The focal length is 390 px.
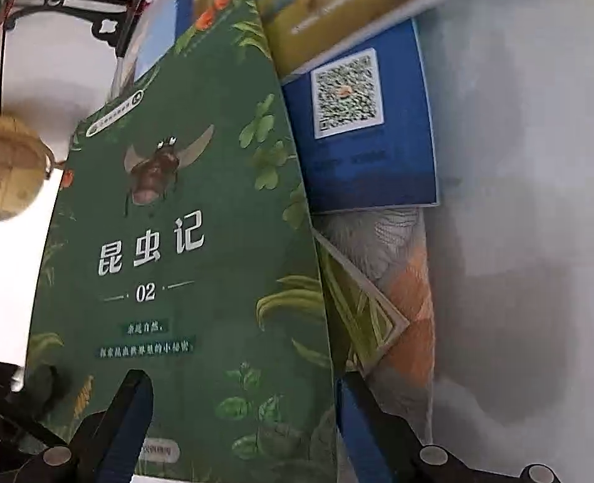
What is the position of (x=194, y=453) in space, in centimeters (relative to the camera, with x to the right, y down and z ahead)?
(-3.6, 7.9, 12.4)

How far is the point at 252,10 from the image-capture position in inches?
6.19

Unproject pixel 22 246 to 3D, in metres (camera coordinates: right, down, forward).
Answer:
(-1.335, -0.002, 1.536)

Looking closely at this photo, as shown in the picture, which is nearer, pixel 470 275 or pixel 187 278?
pixel 470 275

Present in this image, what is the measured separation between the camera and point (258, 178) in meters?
0.145

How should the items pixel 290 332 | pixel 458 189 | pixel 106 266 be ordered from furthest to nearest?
pixel 106 266 > pixel 290 332 > pixel 458 189

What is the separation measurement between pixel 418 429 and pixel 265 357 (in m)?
0.057

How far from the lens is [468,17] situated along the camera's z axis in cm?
9.3

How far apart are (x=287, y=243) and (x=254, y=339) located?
0.035 m

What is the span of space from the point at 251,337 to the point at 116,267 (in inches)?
3.30

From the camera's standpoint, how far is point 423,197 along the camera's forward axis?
11.0 centimetres

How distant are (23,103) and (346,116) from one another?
2.124 feet

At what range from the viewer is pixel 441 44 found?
0.333ft

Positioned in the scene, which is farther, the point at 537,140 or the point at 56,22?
the point at 56,22

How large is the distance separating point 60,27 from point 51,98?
17.7cm

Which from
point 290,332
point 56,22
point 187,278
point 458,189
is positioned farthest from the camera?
point 56,22

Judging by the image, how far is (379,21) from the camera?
0.112 meters

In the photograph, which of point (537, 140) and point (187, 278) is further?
point (187, 278)

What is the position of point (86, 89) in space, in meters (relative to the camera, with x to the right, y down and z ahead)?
(-0.341, -0.266, 0.540)

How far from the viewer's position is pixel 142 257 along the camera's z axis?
0.540 ft

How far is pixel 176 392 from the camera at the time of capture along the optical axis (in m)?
0.134

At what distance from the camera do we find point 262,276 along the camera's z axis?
0.442 feet

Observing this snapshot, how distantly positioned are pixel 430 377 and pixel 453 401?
1.0cm
